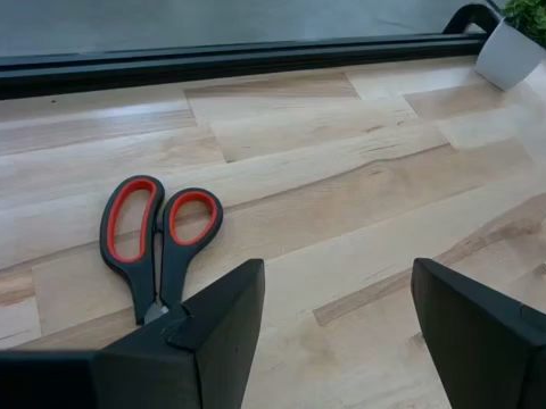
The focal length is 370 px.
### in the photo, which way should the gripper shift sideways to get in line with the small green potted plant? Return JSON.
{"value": "right"}

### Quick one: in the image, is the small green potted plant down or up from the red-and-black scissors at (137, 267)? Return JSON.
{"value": "up"}

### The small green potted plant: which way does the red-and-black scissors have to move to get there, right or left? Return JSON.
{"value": "right"}

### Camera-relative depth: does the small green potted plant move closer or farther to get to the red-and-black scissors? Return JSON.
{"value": "closer"}

